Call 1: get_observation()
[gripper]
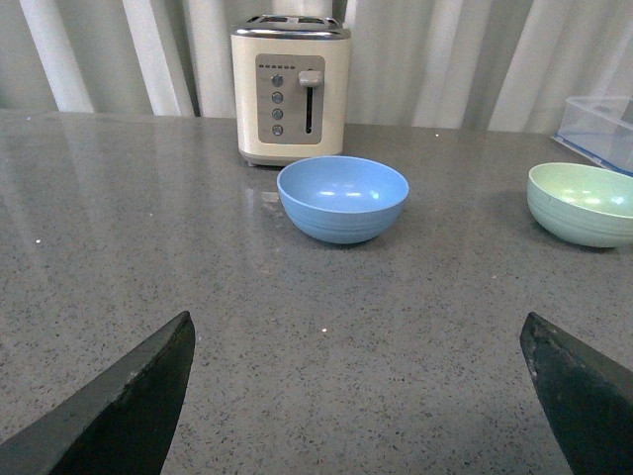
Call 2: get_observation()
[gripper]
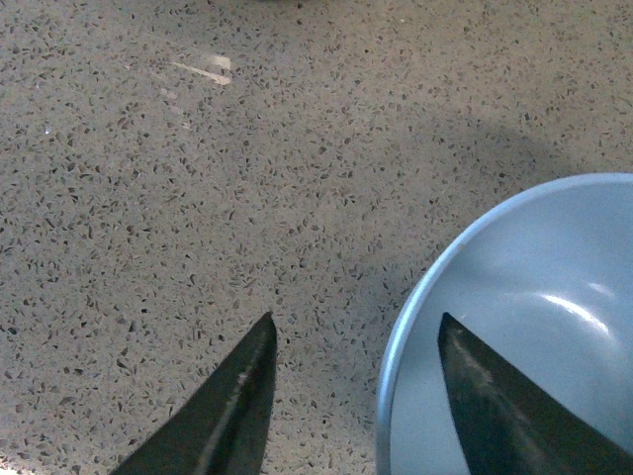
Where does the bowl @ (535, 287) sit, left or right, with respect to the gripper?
Right.
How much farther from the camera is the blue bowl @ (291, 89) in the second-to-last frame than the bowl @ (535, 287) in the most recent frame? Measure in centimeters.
36 cm.
